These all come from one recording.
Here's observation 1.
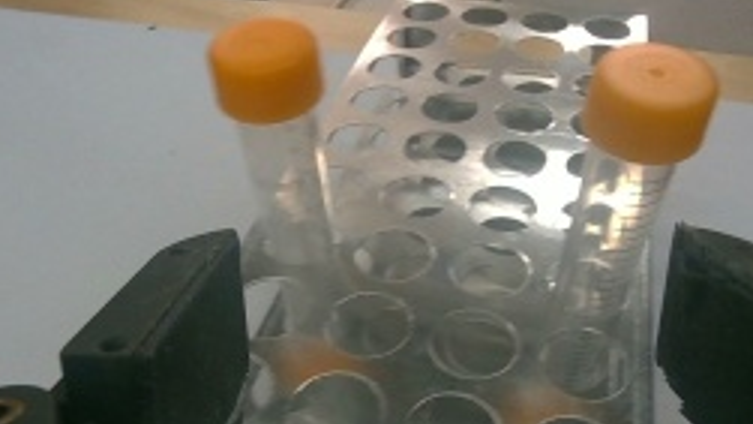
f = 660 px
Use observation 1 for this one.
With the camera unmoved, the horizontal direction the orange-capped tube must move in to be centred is left.
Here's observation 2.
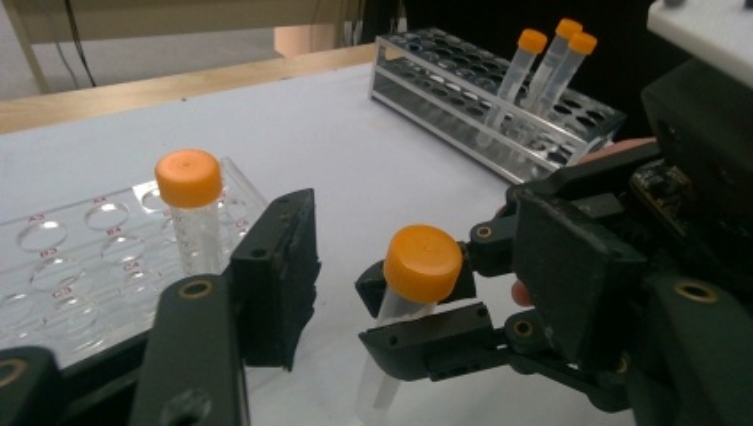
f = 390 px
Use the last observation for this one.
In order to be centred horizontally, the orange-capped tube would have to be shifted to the right.
